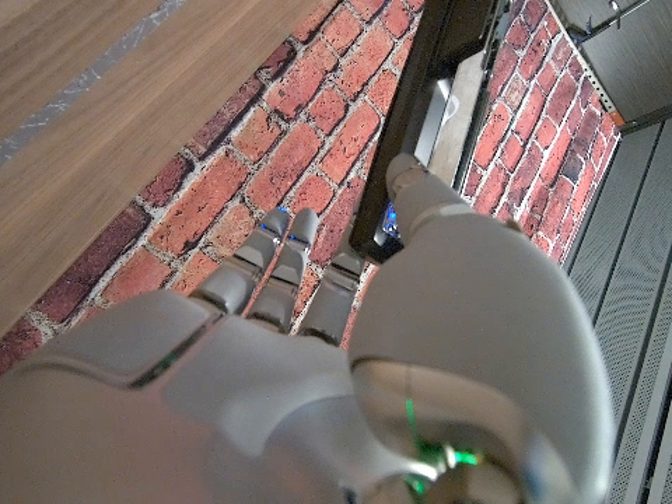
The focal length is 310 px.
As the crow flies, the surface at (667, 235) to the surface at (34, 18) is 76.8 inches.
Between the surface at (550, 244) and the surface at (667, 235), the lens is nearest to the surface at (550, 244).
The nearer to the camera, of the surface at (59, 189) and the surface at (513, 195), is the surface at (59, 189).
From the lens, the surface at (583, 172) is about 34.7 inches away.
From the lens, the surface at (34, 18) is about 7.5 inches away.
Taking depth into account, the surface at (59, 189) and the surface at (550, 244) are 37.8 inches apart.
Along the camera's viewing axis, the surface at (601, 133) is 37.1 inches out.
